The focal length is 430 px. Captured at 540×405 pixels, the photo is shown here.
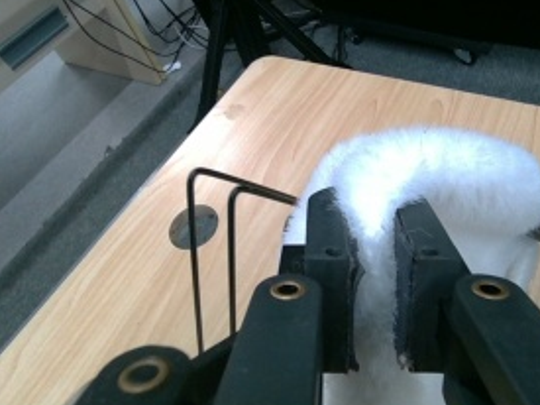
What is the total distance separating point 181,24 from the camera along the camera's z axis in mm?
1780

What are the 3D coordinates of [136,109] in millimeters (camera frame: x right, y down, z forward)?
(-468, -333, 1581)

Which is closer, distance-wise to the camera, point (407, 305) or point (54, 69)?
point (407, 305)

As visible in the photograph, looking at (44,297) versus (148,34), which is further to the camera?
(148,34)

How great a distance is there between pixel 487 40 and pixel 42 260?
1.437 metres

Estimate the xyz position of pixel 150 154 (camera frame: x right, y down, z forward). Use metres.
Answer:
(-0.379, -0.155, 1.426)

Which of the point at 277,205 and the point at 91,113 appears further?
the point at 91,113

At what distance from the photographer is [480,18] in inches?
45.09

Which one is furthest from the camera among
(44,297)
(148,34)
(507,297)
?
(148,34)

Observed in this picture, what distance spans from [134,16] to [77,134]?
462 mm

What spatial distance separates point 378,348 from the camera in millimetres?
91

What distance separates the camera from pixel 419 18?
1267 millimetres

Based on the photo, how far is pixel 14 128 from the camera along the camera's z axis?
1.705m

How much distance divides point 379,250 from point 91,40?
1783mm

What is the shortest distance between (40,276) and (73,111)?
69.5cm

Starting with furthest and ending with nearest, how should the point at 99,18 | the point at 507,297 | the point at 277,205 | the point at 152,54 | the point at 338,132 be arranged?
the point at 152,54, the point at 99,18, the point at 338,132, the point at 277,205, the point at 507,297

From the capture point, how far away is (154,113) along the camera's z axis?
1542 mm

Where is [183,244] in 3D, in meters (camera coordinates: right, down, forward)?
(-0.078, 0.039, 0.410)

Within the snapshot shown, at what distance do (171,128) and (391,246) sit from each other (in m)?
1.451

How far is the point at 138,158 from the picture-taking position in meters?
1.431

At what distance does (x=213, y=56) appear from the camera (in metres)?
1.337

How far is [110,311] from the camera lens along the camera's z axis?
390mm

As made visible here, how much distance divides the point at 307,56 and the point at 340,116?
3.206ft
